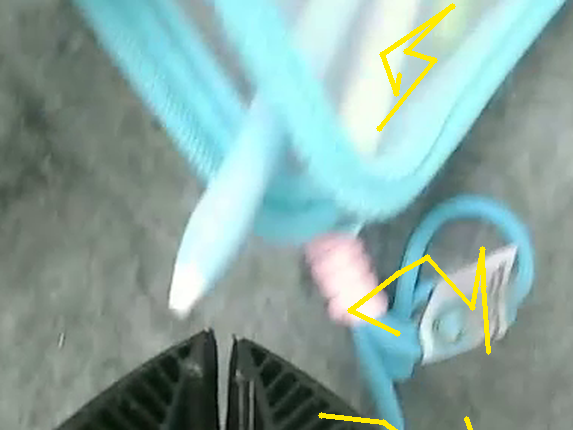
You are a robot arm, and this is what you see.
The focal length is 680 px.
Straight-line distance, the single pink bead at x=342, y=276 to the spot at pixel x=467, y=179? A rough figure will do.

I'd say 6 centimeters.

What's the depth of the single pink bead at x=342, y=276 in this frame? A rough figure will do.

That's 21 centimeters.

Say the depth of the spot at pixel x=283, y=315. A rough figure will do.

It's roughly 22 centimeters from the lens.

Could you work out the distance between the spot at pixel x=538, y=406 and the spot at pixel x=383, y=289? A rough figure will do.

I get 7 centimeters.

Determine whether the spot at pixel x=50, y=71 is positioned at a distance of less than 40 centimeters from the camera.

yes

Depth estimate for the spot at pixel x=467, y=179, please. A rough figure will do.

23 centimeters.

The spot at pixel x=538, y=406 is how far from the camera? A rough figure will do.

23 centimeters.

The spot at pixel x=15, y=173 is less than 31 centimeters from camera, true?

yes

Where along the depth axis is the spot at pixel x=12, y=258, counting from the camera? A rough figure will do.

Roughly 20 centimeters.

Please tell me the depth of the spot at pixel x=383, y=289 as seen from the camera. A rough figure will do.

Maybe 22 centimeters.

